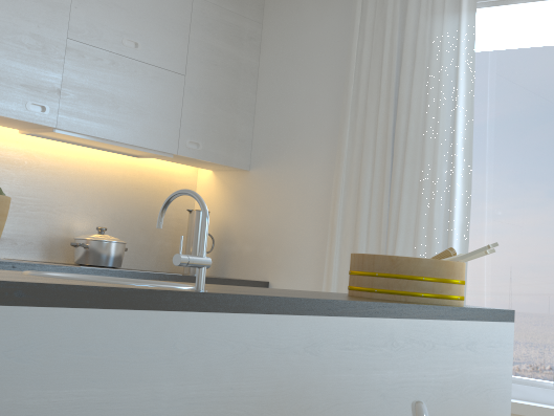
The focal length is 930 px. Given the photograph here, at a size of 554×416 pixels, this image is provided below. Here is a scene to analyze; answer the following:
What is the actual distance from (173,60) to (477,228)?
1.72m

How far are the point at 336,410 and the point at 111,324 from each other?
2.61 feet

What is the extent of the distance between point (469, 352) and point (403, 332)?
415mm

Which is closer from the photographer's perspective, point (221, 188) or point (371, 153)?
point (371, 153)

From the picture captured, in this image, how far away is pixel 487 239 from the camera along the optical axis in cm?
443

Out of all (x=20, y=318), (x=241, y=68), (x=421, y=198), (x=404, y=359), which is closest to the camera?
(x=20, y=318)

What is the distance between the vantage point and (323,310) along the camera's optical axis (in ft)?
7.36

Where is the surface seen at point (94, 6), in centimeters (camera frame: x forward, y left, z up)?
(424, 85, 94)

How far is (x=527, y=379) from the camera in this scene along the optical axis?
13.9 feet

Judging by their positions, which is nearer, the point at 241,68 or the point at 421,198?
the point at 421,198

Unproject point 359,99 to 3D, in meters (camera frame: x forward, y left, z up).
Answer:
(4.74, -0.42, 0.56)

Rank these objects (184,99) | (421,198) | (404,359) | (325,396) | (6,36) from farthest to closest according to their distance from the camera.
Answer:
(184,99), (421,198), (6,36), (404,359), (325,396)

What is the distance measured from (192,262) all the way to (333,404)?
1.93 ft

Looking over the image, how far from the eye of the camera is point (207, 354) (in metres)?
1.91

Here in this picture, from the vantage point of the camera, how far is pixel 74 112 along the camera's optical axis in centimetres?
417

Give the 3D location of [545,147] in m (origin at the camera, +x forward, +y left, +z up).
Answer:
(4.30, -1.23, 0.28)

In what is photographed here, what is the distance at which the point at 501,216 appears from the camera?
4.40 m

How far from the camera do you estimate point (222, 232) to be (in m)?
5.28

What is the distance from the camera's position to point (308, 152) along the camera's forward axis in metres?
4.98

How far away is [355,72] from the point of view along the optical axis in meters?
4.79

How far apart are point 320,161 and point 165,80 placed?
0.93 meters

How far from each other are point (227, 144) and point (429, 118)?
116cm

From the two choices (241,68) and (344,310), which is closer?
(344,310)
